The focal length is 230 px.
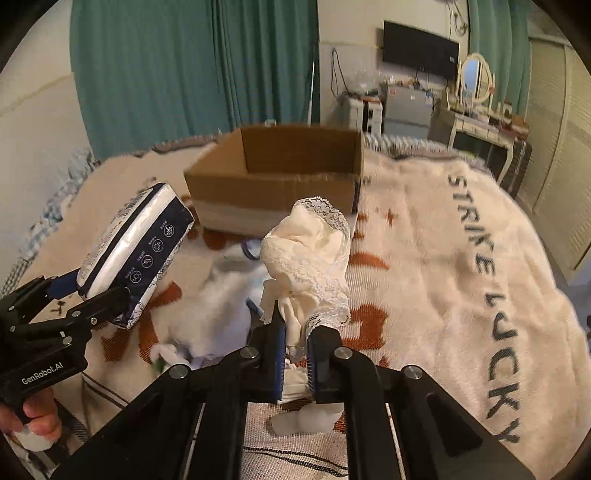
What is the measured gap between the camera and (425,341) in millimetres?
182

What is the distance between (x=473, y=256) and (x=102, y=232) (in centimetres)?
69.9

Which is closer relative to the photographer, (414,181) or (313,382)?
(313,382)

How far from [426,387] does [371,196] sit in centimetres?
36.9

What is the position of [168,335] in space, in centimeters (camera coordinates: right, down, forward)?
(-14.6, 10.9, 21.8)

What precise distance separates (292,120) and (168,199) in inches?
85.43

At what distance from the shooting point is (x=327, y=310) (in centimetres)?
10.8

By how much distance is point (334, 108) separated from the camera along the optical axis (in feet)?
6.105

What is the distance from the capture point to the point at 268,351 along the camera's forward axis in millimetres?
79

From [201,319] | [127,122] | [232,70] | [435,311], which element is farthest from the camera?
[232,70]

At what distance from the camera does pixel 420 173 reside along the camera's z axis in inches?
16.21

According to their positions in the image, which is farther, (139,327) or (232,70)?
(232,70)

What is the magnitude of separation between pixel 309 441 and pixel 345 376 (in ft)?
0.482

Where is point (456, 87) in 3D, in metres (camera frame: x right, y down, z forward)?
(1.466, -1.410, 1.347)

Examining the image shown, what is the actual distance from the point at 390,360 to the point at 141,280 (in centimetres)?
22.2

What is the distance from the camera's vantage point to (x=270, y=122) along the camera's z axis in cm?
167.6

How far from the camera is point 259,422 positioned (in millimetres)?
151

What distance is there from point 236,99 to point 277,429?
239.7 centimetres

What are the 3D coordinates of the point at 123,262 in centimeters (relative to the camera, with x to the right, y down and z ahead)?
(-13.7, 1.7, 14.4)

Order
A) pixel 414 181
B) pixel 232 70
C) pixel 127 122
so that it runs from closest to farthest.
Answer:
pixel 414 181
pixel 127 122
pixel 232 70

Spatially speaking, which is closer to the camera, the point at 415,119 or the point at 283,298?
the point at 283,298

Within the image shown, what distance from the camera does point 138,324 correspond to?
0.749 feet

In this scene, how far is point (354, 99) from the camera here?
4.831ft
